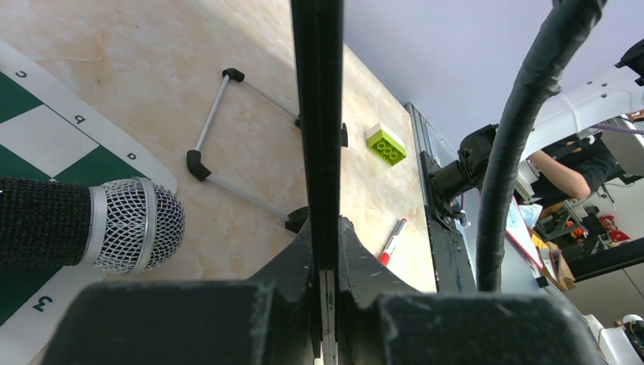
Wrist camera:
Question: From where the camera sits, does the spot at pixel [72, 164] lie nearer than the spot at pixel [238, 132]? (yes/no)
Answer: Yes.

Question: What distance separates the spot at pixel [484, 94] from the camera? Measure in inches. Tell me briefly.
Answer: Looks like 33.4 inches.

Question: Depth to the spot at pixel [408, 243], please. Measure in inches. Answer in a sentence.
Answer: It's roughly 18.2 inches from the lens.

